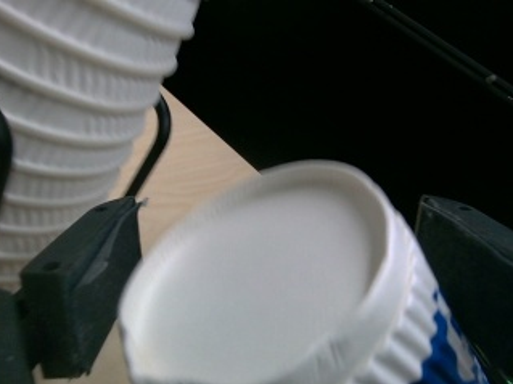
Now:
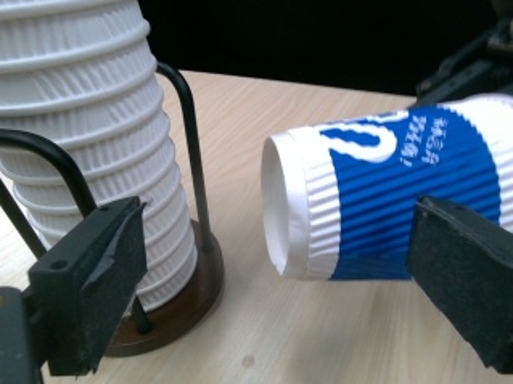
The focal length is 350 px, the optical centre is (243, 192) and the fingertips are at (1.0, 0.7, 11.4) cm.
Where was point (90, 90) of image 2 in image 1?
[85, 93]
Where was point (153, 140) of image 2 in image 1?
[107, 165]
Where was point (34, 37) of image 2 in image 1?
[67, 14]
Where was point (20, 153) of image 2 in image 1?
out of view
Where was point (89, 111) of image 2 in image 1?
[66, 109]
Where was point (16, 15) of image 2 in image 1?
out of view
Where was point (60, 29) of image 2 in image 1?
[99, 25]
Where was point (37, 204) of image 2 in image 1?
out of view
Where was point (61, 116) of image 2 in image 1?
[33, 96]
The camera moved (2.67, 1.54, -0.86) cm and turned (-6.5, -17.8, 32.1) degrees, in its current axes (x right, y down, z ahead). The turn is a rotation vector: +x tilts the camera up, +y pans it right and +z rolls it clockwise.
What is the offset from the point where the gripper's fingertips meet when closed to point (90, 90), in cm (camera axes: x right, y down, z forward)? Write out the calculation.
In image 1: (85, 93)
Lens distortion: small
Corrected for the turn = (85, 93) rotated by (6.5, 17.8, -32.1) degrees = (161, 127)
Disparity in x = 161 − 90 = 71 px
Pixels from centre = 161 − 243 = -82 px
Depth = (focal length × move right − pixels from centre × move ahead) / disparity = (350 × 2.67 − (-82) × (-0.86)) / 71 = (934.5 − 70.52) / 71 = 863.98 / 71 = 12.2 cm
Right of the camera = (x − centre x) × depth / focal length = (90 − 243) × 12.2 / 350 = -5.3 cm
Down from the camera = (y − centre y) × depth / focal length = (90 − 192) × 12.2 / 350 = -3.6 cm
Offset = (right, down, depth) − fingertips = (-5.3, -3.6, 12.2) − (1.0, 0.7, 11.4) = (-6.3, -4.3, 0.8) cm
Between the fingers? no
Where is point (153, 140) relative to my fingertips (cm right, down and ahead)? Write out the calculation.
In image 1: (107, 165)
Lens distortion: small
Corrected for the turn = (107, 165) rotated by (6.5, 17.8, -32.1) degrees = (212, 173)
Disparity in x = 212 − 153 = 59 px
Pixels from centre = 212 − 243 = -31 px
Depth = (focal length × move right − pixels from centre × move ahead) / disparity = (350 × 2.67 − (-31) × (-0.86)) / 59 = (934.5 − 26.66) / 59 = 907.84 / 59 = 15.4 cm
Right of the camera = (x − centre x) × depth / focal length = (153 − 243) × 15.4 / 350 = -4.0 cm
Down from the camera = (y − centre y) × depth / focal length = (140 − 192) × 15.4 / 350 = -2.3 cm
Offset = (right, down, depth) − fingertips = (-4.0, -2.3, 15.4) − (1.0, 0.7, 11.4) = (-5.0, -3.0, 4.0) cm
Between the fingers? no
